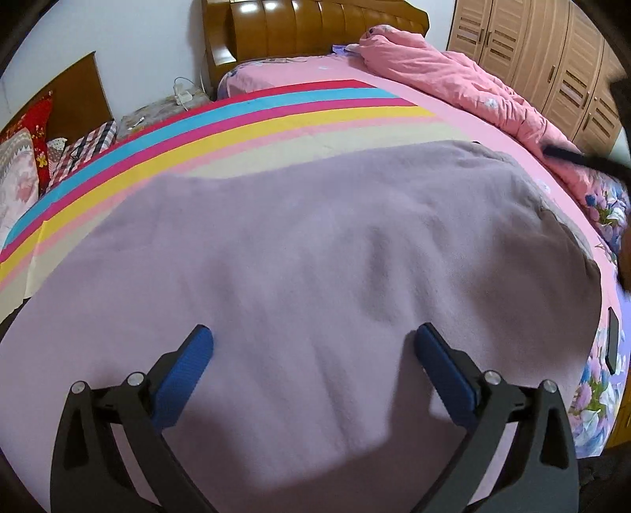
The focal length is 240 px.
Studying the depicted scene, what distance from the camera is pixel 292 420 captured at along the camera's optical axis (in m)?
0.098

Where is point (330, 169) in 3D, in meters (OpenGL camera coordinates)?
(0.014, 0.079, -0.199)

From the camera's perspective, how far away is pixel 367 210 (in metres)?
0.170

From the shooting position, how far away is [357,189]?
0.608 feet

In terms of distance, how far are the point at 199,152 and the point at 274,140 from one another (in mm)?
82

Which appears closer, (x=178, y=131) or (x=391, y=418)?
(x=391, y=418)

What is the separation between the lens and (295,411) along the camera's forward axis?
100mm

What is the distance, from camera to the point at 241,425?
0.093 metres

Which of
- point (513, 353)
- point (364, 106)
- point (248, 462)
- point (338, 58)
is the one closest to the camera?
point (248, 462)

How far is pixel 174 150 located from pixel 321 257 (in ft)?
0.729

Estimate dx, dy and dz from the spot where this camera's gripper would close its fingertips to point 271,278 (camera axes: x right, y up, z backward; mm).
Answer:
(-24, 25, -10)

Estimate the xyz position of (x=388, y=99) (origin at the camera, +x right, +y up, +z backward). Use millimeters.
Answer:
(132, 288, -353)

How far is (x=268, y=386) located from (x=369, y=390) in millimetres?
49

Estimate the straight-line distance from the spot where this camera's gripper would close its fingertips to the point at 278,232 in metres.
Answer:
0.065

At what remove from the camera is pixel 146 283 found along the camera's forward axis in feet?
0.434

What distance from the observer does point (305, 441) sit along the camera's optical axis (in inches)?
3.61

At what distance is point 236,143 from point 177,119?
0.170 meters

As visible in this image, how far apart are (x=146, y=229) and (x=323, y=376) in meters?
0.163

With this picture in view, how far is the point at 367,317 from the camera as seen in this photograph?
0.418 ft

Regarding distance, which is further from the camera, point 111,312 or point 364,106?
point 364,106

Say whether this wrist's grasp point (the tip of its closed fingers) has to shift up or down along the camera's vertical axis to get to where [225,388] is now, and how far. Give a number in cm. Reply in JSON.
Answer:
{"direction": "down", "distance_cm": 2.7}

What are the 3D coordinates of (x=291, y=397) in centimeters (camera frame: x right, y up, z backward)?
(-1.1, -6.5, -10.4)

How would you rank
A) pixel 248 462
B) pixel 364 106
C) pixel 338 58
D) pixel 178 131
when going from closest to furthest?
1. pixel 248 462
2. pixel 178 131
3. pixel 364 106
4. pixel 338 58

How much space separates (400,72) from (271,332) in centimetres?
114.9

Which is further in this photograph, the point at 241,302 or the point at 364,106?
the point at 364,106

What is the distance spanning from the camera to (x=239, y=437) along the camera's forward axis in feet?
0.293

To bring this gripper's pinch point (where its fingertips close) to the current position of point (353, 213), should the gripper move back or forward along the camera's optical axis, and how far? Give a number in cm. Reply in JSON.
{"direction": "forward", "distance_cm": 3.8}
